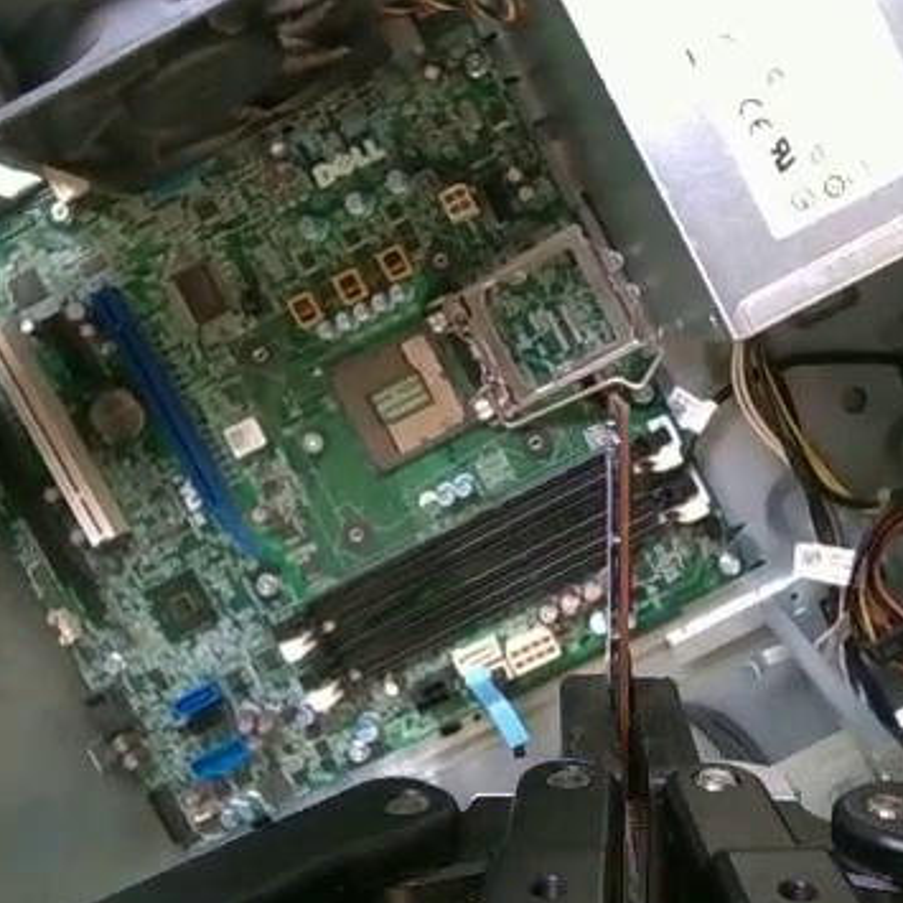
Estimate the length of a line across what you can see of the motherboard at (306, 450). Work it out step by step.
Physical size ≈ 25.0 cm
Edges: (33, 585), (631, 290)
Apparent size = √((631 - 33)² + (585 - 290)²) = 667 px
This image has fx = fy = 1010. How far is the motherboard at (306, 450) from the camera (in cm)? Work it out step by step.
Distance = focal length · physical size / apparent size = 1010 · 25.0 / 667 = 37.9 cm
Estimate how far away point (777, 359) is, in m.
0.38
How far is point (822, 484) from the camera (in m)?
0.37
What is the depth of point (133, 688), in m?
0.38
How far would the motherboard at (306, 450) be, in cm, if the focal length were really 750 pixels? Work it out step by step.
Distance = focal length · physical size / apparent size = 750 · 25.0 / 667 = 28.1 cm
